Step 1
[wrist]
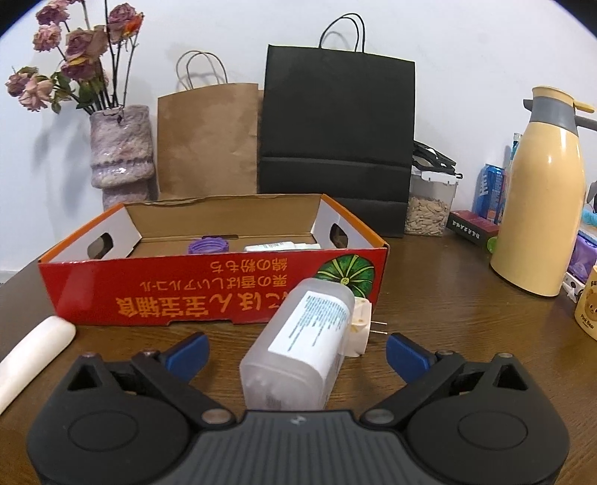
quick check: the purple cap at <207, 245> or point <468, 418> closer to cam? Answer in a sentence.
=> Out of the purple cap at <207, 245> and point <468, 418>, closest to the camera is point <468, 418>.
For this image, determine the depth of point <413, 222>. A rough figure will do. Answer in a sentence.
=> Looking through the camera, point <413, 222> is about 0.49 m away.
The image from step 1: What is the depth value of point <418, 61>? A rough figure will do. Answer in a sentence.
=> Looking through the camera, point <418, 61> is about 0.43 m away.
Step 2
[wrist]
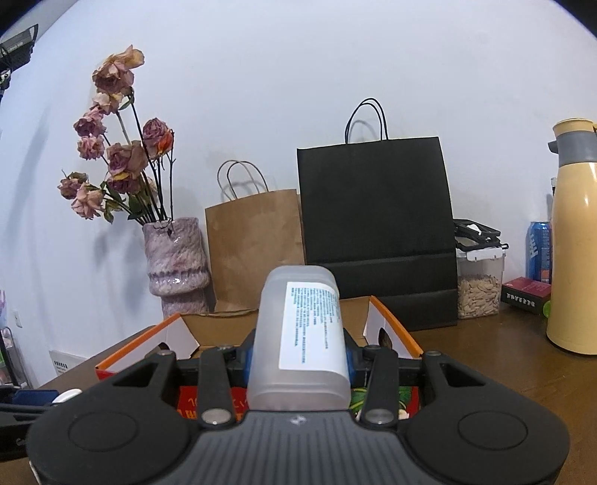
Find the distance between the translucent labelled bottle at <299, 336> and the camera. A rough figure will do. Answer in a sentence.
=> In this image, the depth of the translucent labelled bottle at <299, 336> is roughly 0.10 m.
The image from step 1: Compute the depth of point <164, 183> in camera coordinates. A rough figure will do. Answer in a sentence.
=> Looking through the camera, point <164, 183> is about 0.48 m away.
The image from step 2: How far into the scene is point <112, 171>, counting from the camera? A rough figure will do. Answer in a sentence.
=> Point <112, 171> appears at a camera distance of 0.39 m.
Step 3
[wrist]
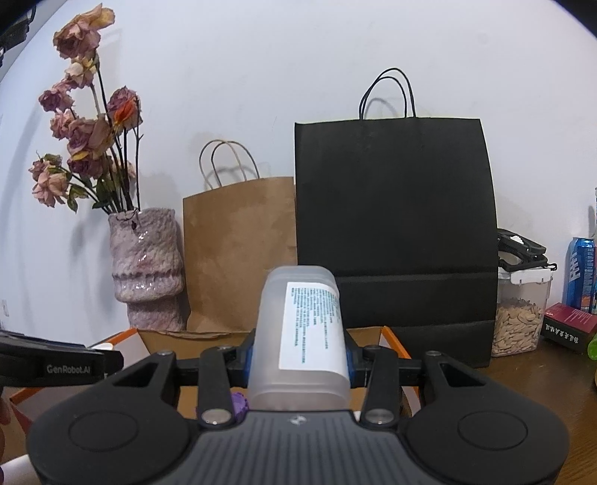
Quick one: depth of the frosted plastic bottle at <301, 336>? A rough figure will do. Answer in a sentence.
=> Looking through the camera, the frosted plastic bottle at <301, 336> is about 0.10 m away.
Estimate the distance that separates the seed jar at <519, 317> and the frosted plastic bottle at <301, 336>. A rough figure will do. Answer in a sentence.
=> The Euclidean distance from the seed jar at <519, 317> to the frosted plastic bottle at <301, 336> measures 0.36 m.
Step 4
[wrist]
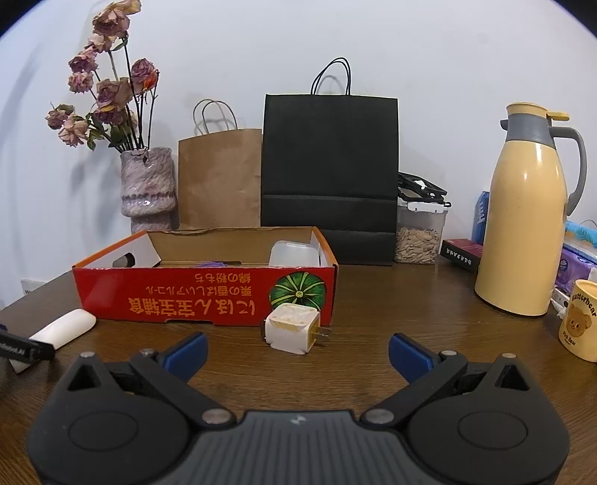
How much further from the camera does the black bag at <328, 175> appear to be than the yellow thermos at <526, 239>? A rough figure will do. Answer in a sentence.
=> Taking the yellow thermos at <526, 239> as the reference, the black bag at <328, 175> is farther away by 0.20 m.
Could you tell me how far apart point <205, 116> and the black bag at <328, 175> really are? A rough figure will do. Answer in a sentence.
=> Between point <205, 116> and the black bag at <328, 175>, the distance is 0.34 m.
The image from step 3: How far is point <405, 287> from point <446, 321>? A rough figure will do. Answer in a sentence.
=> The distance of point <405, 287> from point <446, 321> is about 0.07 m.
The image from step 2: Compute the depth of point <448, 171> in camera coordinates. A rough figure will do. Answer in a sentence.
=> The camera is separated from point <448, 171> by 0.50 m.
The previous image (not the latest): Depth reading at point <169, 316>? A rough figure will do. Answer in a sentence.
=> In camera coordinates, point <169, 316> has a depth of 0.43 m.
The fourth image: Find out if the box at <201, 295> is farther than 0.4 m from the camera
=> nope
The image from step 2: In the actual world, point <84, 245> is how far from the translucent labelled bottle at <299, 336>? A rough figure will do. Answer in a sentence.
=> Between point <84, 245> and the translucent labelled bottle at <299, 336>, the distance is 0.92 m.
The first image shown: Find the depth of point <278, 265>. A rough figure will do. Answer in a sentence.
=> Relative to the camera, point <278, 265> sits at a depth of 0.22 m.
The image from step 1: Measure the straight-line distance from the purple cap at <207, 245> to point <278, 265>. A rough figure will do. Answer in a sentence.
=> A straight line from the purple cap at <207, 245> to point <278, 265> would be 0.17 m long.
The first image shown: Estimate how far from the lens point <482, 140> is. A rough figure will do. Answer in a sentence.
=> The camera sees point <482, 140> at a depth of 0.51 m.
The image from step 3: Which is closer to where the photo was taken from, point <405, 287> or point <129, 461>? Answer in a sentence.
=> Of point <405, 287> and point <129, 461>, the camera is closer to point <129, 461>.
